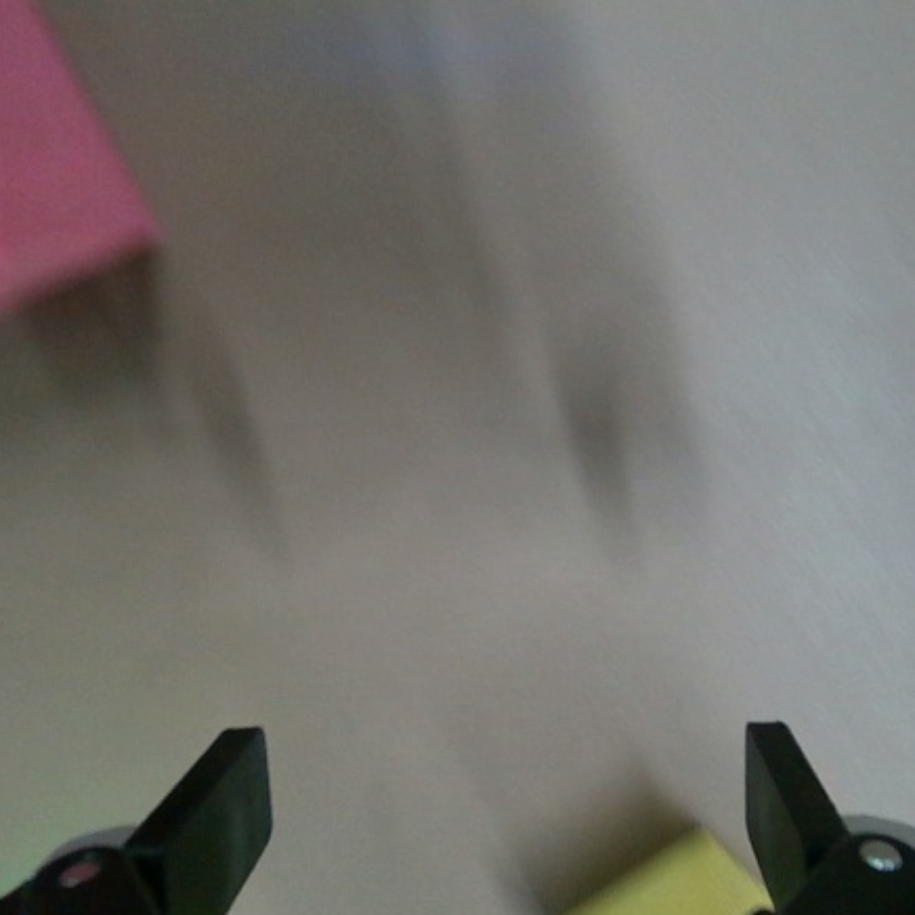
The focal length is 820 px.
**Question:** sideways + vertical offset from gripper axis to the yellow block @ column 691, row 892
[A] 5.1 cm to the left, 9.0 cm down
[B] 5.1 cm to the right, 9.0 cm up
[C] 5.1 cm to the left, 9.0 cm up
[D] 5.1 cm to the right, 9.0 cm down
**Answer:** [D] 5.1 cm to the right, 9.0 cm down

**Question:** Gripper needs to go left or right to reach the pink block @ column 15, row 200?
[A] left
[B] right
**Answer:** [A] left

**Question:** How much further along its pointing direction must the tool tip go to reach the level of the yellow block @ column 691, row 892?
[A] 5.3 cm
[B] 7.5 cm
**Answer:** [B] 7.5 cm

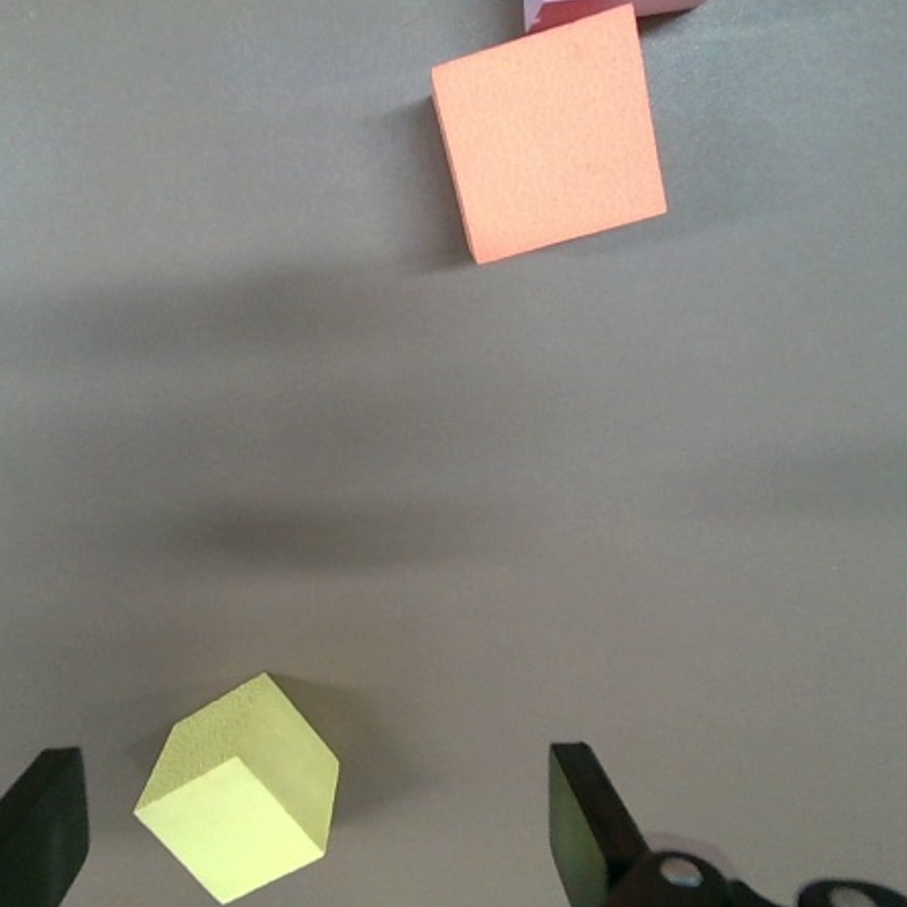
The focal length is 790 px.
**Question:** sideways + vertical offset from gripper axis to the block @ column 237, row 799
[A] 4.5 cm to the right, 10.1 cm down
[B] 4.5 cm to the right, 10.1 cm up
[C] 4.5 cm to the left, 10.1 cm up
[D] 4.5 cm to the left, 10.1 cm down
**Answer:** [D] 4.5 cm to the left, 10.1 cm down

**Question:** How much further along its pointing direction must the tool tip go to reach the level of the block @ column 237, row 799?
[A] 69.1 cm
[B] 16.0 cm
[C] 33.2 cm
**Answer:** [B] 16.0 cm

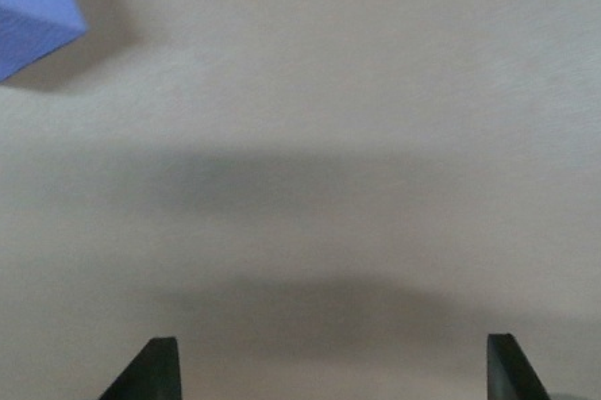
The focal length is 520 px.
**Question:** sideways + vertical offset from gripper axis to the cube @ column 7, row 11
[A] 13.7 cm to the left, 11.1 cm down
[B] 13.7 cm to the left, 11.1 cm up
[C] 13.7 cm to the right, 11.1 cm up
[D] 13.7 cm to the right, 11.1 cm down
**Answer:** [B] 13.7 cm to the left, 11.1 cm up

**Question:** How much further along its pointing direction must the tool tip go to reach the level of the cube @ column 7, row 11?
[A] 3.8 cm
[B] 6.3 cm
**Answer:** [B] 6.3 cm

